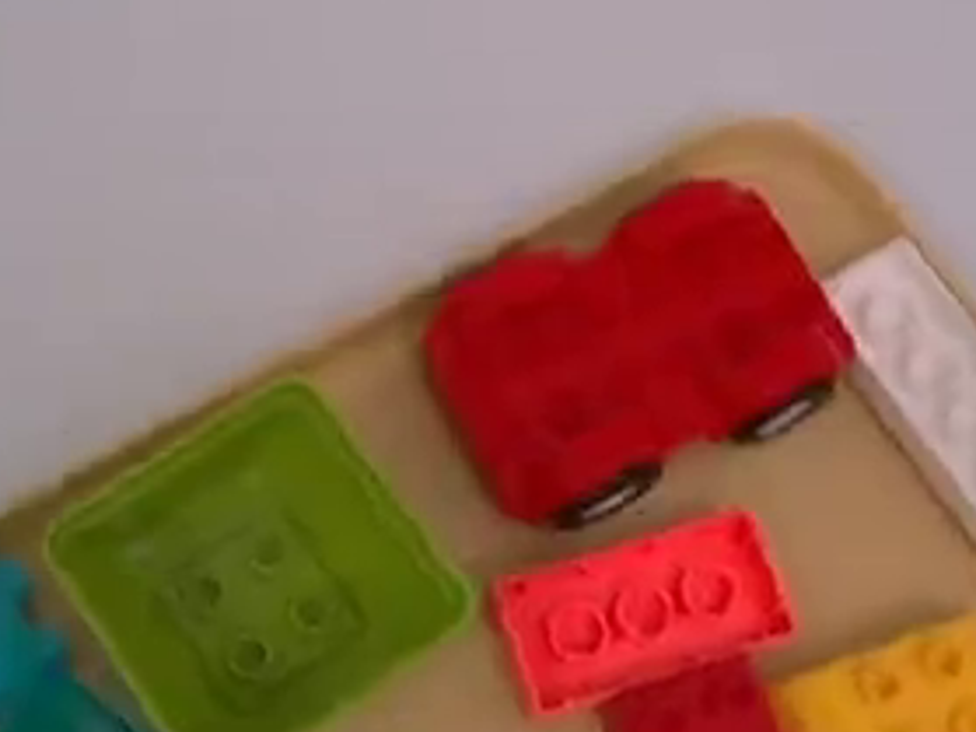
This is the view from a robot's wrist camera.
Q1. To help a person at the camera spot the yellow brick at (893, 723), should I tell them it's left or right of the red toy vehicle at (690, 330)?
A1. right

Q2. If the image were flipped top-to-bottom, would the red toy vehicle at (690, 330) lie to the right or left of the yellow brick at (893, 723)?
A2. left

